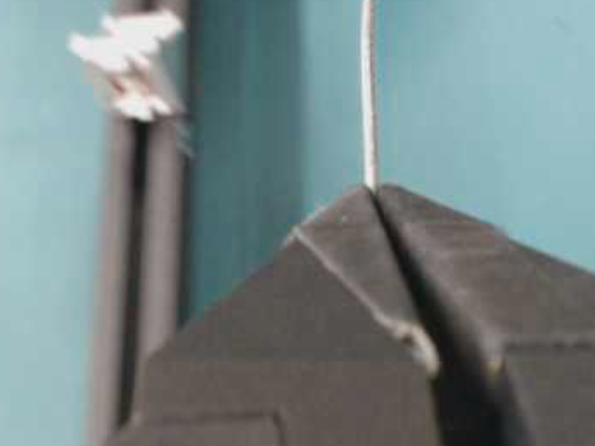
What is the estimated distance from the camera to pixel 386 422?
0.257 feet

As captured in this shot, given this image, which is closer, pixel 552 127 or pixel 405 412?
pixel 405 412

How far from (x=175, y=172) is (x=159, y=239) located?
0.061ft

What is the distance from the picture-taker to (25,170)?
0.322m

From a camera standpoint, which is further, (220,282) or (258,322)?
(220,282)

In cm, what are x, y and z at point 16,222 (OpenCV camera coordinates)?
(-7.9, 0.0, 31.5)

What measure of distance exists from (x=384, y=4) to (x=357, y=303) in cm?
24.2

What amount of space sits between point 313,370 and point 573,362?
0.064 ft

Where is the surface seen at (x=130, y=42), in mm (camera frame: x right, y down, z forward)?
(-38, -42, 257)

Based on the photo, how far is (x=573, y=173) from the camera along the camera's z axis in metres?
0.298

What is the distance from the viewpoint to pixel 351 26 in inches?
13.00

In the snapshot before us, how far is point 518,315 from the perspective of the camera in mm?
94

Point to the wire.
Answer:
(369, 63)

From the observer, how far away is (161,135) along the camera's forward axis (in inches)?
10.95

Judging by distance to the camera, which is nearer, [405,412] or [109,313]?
[405,412]

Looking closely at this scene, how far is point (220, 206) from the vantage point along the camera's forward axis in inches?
12.15

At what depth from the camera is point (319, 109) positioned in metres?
0.319

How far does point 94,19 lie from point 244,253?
96mm
